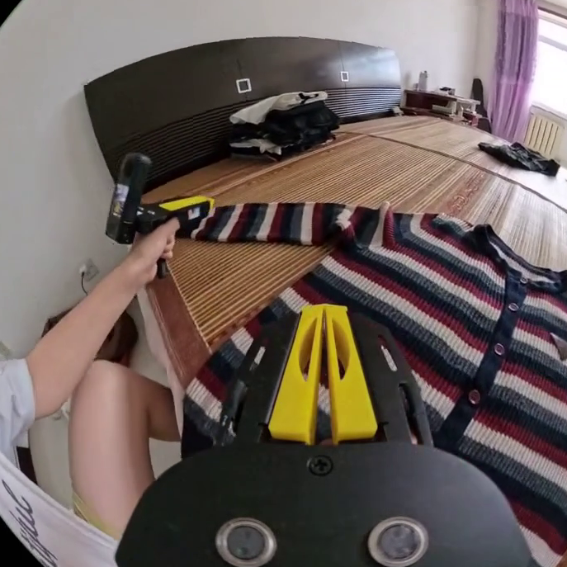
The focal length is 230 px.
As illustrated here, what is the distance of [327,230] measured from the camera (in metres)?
0.464

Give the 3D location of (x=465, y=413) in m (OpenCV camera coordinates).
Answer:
(0.220, 0.168, 0.203)

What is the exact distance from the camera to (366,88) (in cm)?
127.2

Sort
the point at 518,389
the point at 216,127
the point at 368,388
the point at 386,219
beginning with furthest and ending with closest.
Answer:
the point at 216,127 → the point at 386,219 → the point at 518,389 → the point at 368,388

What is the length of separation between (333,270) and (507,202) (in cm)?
61.1

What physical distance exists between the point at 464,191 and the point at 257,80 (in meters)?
1.108

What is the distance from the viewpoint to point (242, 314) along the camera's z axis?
0.378m

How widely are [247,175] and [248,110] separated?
0.354 m

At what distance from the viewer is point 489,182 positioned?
1.735ft

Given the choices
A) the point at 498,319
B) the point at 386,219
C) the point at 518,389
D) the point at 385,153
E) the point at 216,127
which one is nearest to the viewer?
the point at 518,389

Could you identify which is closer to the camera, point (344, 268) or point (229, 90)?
point (344, 268)

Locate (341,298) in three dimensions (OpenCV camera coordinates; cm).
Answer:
(9.0, 2.3, 35.8)

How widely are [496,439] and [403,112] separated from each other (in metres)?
2.300

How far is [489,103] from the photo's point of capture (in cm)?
177.8

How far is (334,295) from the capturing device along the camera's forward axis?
1.197ft

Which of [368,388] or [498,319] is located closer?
[368,388]

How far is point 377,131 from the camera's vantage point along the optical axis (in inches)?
38.95

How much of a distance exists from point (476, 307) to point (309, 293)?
28.1 cm

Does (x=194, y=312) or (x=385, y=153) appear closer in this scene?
(x=194, y=312)

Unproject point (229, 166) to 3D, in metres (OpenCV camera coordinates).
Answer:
(-0.238, -0.482, 0.899)

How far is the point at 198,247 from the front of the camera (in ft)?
1.725

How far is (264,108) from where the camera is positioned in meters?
0.762

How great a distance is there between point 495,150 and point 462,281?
38.31 inches
